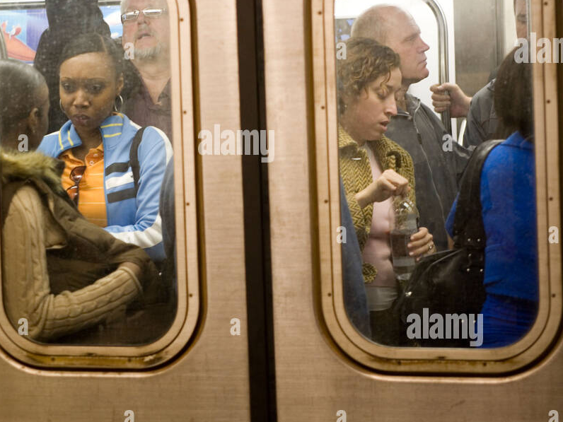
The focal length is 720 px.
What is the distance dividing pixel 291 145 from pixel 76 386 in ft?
3.54

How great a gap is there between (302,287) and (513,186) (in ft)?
2.39

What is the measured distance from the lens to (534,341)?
7.57 ft

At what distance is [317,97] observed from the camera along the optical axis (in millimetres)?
2288

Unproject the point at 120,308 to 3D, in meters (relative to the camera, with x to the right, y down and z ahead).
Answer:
(-0.54, 0.32, 2.39)

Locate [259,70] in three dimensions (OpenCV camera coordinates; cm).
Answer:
(-7, -45, 229)

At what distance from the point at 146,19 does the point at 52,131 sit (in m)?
0.49

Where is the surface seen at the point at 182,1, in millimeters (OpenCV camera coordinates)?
(-316, -671, 2266)

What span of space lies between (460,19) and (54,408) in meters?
1.83

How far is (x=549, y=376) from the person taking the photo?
2.31 m

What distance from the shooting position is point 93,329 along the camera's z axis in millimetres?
2407

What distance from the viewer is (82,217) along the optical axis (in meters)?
2.38

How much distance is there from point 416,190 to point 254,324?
0.68 m

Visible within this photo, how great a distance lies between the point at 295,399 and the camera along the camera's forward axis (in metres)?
2.38

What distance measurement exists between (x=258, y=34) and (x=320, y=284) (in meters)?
0.82

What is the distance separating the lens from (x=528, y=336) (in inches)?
91.0

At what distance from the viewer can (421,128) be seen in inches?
90.2

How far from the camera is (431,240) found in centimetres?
233
